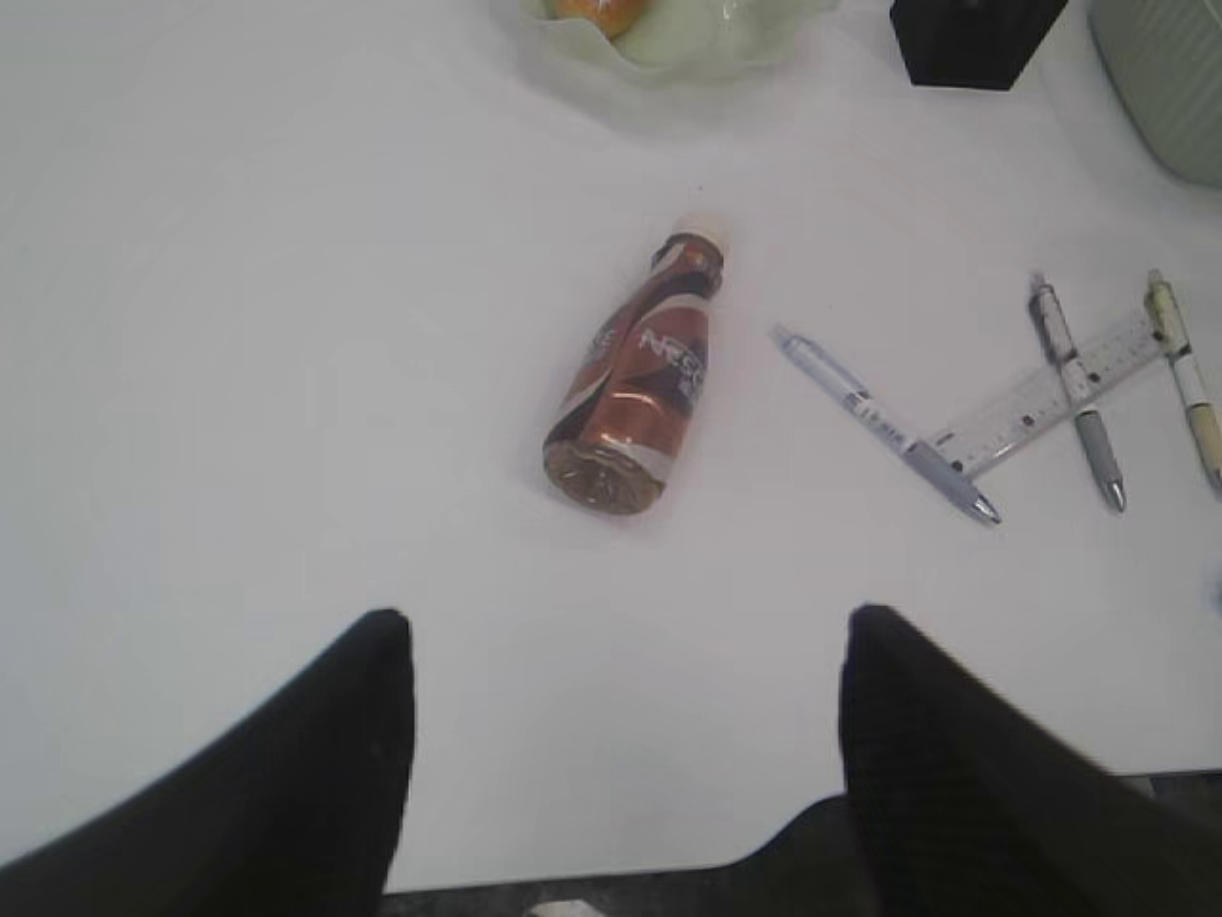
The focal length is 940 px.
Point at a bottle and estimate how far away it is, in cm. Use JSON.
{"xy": [613, 444], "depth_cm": 39.8}
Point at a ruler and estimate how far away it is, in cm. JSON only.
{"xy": [1012, 421], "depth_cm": 50.0}
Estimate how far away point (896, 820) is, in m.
0.10
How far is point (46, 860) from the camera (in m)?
0.07
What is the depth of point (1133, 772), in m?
0.43
